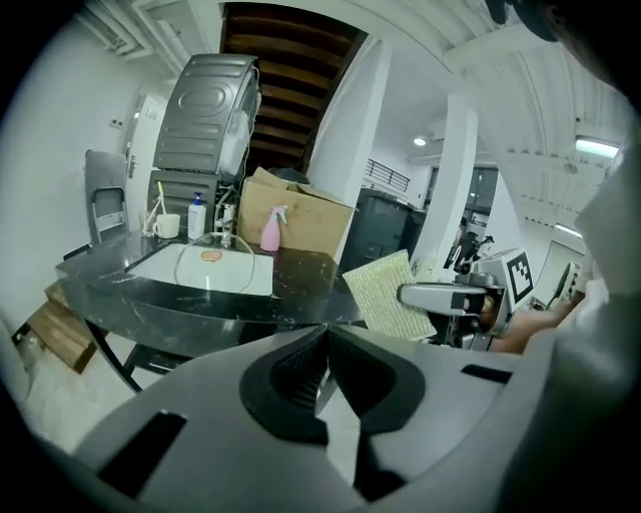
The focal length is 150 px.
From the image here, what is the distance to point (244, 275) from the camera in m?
0.45

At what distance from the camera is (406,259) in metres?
0.17

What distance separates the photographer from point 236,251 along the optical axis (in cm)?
59.2

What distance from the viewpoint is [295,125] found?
1672mm

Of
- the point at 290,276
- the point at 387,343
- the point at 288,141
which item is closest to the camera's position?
the point at 387,343

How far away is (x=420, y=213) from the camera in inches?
53.13

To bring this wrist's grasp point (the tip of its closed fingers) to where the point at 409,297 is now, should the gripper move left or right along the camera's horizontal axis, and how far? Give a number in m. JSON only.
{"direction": "right", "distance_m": 0.092}

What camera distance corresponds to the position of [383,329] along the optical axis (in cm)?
17.6

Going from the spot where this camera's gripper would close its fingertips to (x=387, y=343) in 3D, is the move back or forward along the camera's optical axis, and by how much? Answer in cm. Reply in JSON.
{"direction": "back", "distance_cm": 3.9}

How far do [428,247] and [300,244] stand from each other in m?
1.16

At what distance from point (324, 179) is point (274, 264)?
120.2 centimetres

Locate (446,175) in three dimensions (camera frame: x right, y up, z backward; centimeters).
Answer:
(111.4, 70.3, -105.0)

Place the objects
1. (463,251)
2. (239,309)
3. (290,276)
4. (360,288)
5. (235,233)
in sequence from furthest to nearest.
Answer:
(463,251), (235,233), (290,276), (239,309), (360,288)

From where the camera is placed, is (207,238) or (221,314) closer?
(221,314)

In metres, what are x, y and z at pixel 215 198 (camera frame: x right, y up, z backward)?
(-0.660, 0.339, -0.792)

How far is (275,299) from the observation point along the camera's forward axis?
0.37m

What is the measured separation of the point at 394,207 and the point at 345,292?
1.07 metres

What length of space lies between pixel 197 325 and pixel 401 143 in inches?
203.04

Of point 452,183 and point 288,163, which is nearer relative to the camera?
point 452,183

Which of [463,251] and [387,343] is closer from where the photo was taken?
[387,343]

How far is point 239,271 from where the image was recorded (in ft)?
1.54

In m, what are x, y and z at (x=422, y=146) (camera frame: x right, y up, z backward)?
(3.022, 3.252, -3.535)

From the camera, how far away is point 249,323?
273 millimetres

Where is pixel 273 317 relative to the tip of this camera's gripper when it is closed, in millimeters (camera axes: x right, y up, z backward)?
(-114, -85, -195)

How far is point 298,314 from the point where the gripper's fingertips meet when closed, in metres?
0.25

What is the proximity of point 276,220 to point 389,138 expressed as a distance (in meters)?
4.45

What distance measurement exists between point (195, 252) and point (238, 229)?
225 mm
